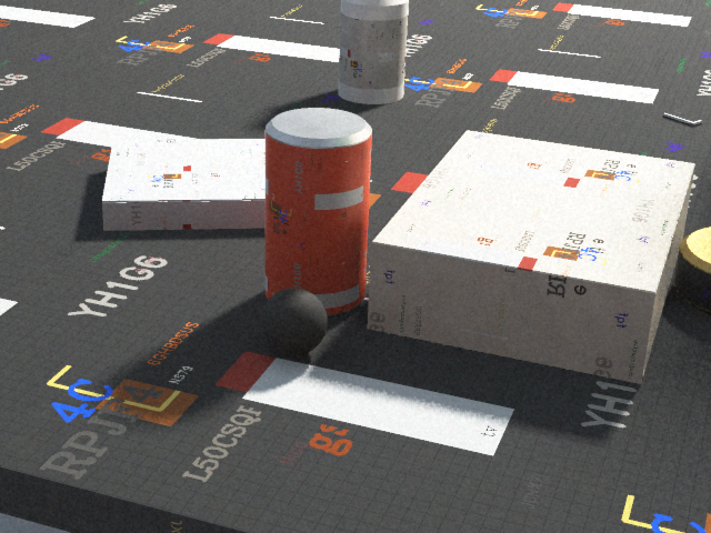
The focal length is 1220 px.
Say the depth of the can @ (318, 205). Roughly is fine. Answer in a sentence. Seen from the camera, the can @ (318, 205) lies at a depth of 29 inches.
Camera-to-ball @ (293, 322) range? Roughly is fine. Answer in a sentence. The ball @ (293, 322) appears at a camera distance of 28 inches.
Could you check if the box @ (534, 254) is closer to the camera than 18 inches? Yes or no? No
